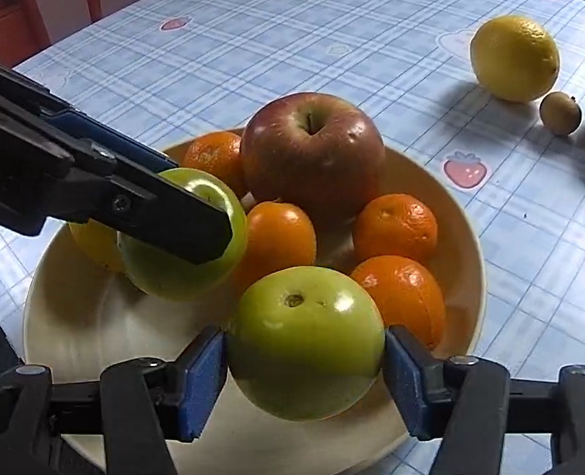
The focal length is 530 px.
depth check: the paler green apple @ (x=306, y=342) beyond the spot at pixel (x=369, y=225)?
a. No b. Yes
a
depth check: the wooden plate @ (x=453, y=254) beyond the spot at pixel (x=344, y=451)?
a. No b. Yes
b
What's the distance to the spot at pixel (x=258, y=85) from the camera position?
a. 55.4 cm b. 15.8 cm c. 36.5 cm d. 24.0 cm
c
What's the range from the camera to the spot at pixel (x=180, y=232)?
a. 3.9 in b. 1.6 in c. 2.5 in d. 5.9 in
d
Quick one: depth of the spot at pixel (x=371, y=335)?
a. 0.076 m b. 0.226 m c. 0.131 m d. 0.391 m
c
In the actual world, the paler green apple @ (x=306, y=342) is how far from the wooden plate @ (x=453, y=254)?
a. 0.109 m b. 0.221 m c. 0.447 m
a
